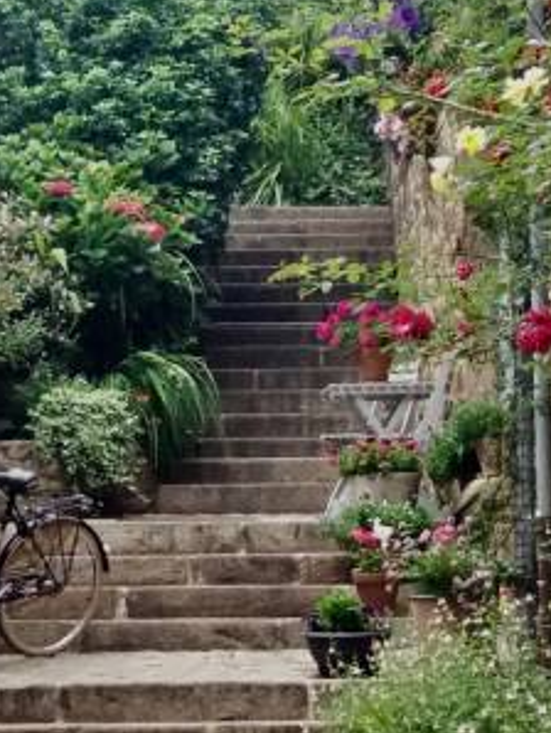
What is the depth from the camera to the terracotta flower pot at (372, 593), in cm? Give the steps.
Edges: (378, 571), (378, 616)
Actual size across the line of sight ≈ 21.6 cm
Size in pixels = 616 - 571 = 45 px
Focal length ≈ 1720 px
Distance = focal length · actual size / size in pixels = 1720 · 21.6 / 45 = 825.6 cm
